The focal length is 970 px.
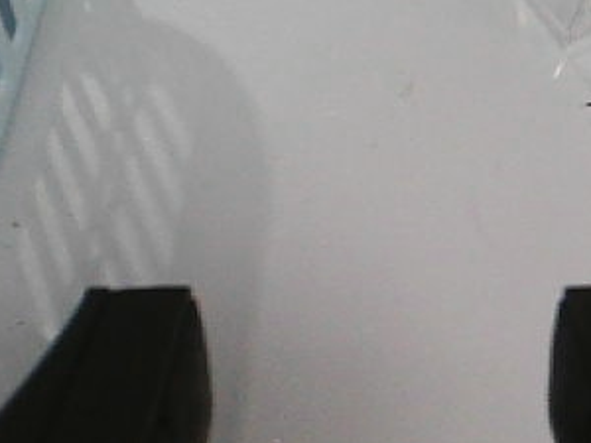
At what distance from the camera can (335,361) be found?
337 mm

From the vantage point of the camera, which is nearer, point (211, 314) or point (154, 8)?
point (211, 314)

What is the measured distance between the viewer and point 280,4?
0.385m

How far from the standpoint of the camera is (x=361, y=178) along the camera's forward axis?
35.9cm

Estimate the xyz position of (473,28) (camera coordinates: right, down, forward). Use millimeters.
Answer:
(72, -77, 382)

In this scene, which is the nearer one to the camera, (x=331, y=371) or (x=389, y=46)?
(x=331, y=371)

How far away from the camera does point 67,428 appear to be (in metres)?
0.093

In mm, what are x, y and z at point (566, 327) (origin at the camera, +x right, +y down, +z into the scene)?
(30, 12, 107)

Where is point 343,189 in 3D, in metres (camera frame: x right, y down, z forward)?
(0.018, -0.012, 0.358)

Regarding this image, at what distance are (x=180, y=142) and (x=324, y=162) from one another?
0.177 ft

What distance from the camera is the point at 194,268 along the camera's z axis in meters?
0.347

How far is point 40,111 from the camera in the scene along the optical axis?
1.207 feet

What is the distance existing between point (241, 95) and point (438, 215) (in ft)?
0.289

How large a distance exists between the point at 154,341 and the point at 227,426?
23.1cm

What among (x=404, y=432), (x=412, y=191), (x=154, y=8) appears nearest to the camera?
(x=404, y=432)

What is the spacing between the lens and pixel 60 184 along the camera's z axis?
0.358 m

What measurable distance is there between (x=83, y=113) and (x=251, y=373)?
0.116 m

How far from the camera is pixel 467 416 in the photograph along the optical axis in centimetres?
33.1

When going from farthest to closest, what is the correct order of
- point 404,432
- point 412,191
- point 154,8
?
point 154,8 > point 412,191 > point 404,432

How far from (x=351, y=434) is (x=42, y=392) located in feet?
0.789

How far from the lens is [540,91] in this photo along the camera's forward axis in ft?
1.221

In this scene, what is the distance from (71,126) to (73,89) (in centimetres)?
1.6

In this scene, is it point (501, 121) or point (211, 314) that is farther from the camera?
point (501, 121)
